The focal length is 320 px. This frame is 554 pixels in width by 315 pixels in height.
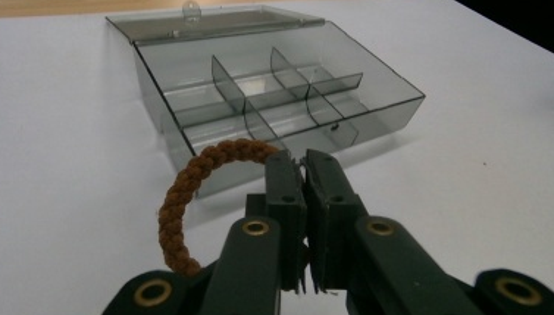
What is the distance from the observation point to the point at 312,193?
0.089m

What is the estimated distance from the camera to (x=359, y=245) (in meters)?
0.069

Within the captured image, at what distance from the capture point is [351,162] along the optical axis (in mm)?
243

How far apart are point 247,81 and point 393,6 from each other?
34.1 centimetres

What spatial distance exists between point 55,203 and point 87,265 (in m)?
0.045

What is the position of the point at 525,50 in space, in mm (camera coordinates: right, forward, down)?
(359, 472, -154)

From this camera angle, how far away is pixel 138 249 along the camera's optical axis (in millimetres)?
167

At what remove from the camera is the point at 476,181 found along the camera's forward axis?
25.5cm

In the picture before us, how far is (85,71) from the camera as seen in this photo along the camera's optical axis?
0.258 metres

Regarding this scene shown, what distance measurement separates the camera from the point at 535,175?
10.83 inches

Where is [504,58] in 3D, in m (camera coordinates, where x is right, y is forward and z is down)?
(0.309, 0.441, -0.135)

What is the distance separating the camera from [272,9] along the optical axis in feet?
1.243

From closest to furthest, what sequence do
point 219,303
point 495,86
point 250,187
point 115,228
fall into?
point 219,303 < point 115,228 < point 250,187 < point 495,86

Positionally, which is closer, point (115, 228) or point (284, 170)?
point (284, 170)

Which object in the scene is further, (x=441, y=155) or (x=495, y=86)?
(x=495, y=86)

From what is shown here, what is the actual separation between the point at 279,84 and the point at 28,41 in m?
0.223

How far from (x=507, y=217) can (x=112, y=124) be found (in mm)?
293
